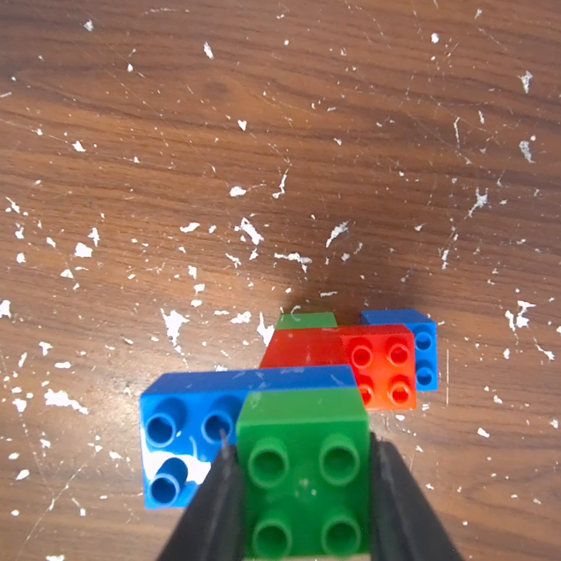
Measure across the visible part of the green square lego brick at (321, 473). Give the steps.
Physical size ≈ 2.8 cm
Edge pixels: (246, 477), (369, 471)
Size in the image = √((369 - 246)² + (477 - 471)²) = 123 px
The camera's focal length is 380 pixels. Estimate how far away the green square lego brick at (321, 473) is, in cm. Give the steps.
Distance from the camera = focal length · physical size / size in the image = 380 · 2.8 / 123 = 8.7 cm
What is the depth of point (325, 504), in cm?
8.5
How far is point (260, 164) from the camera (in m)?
0.221
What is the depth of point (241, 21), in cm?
22.0
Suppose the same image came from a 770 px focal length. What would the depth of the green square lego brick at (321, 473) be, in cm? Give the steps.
Distance from the camera = focal length · physical size / size in the image = 770 · 2.8 / 123 = 17.5 cm
